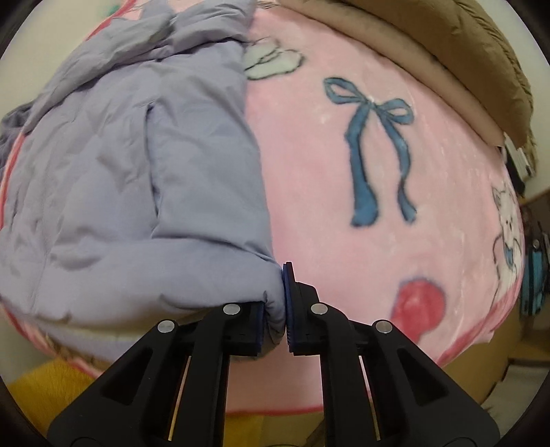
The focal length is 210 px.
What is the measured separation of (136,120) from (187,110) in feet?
0.187

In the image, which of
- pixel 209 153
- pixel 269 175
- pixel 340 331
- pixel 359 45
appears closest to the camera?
pixel 340 331

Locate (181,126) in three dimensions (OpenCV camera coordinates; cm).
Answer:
(-7.8, -7.8, 15.7)

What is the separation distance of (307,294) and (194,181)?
0.101 meters

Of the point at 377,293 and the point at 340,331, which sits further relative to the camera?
the point at 377,293

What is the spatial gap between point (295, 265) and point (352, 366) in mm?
102

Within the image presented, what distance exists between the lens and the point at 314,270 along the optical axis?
15.1 centimetres

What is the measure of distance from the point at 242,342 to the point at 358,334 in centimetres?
4.5

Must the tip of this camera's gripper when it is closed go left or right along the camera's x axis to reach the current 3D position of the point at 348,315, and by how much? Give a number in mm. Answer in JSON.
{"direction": "right", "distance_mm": 56}

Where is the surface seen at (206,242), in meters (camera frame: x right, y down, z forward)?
(-0.039, 0.014, 0.120)

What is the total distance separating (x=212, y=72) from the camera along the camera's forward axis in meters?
0.181

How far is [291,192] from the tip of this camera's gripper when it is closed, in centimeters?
7.0

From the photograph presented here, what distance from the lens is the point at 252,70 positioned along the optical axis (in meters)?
0.213

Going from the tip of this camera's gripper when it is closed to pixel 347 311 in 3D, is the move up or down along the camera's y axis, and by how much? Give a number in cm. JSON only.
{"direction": "down", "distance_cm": 3.4}

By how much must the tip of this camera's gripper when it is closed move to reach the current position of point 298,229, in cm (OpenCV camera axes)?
(1.8, -2.8, 2.9)

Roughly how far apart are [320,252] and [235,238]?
0.067 metres

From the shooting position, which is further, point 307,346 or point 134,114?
point 134,114

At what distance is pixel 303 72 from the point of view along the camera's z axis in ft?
0.711

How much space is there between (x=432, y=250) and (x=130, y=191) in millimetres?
271

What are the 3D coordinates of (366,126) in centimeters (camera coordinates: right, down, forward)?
(9.6, -9.4, 18.8)

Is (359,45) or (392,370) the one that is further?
(359,45)

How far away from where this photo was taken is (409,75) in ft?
0.764

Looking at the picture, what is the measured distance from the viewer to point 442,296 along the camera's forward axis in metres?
0.145

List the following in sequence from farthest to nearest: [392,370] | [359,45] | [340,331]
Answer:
[359,45] > [340,331] > [392,370]

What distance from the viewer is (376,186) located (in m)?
0.170

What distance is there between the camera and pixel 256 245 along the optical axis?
0.122 metres

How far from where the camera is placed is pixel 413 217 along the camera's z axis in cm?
16.5
